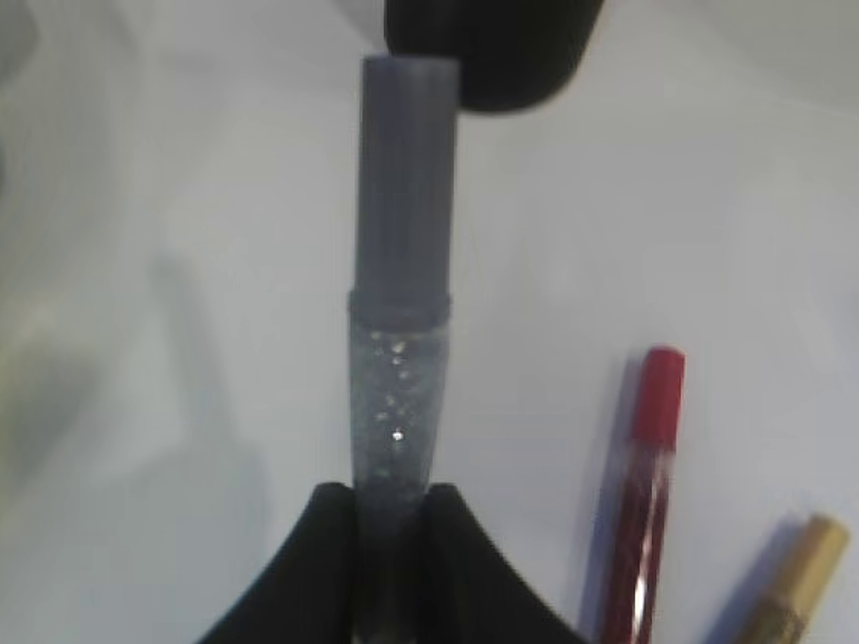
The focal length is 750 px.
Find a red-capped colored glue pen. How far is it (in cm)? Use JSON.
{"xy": [634, 574], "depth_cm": 21.1}
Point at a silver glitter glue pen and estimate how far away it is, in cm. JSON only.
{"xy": [410, 95], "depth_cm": 9.1}
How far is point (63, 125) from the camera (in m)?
0.26
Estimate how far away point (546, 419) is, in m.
0.23
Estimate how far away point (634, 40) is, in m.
0.29
